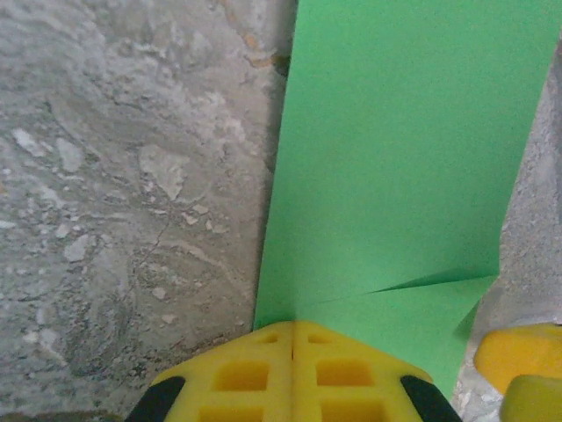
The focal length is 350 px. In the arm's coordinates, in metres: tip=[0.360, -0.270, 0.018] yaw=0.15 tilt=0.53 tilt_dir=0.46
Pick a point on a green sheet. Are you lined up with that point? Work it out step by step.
Green sheet: pixel (413, 97)
Where the gripper would land: (289, 340)
Offset right in the picture ~ 0.035 m
Offset up in the picture ~ 0.063 m
Picture right, in the arm's axes = (cos(yaw), sin(yaw)) = (cos(0.15), sin(0.15)) = (0.989, 0.149)
Picture up, in the arm's axes = (-sin(yaw), cos(yaw)) = (-0.149, 0.989)
Move = offset right * picture right + offset up * picture up = 0.035 * (0.989, 0.149) + 0.063 * (-0.149, 0.989) = (0.025, 0.068) m
New position = tip + move = (0.360, -0.270) + (0.025, 0.068) = (0.385, -0.202) m
Length of the move = sqrt(0.025**2 + 0.068**2) = 0.072 m
Lined up (within 0.02 m)? 0.072 >= 0.02, so no
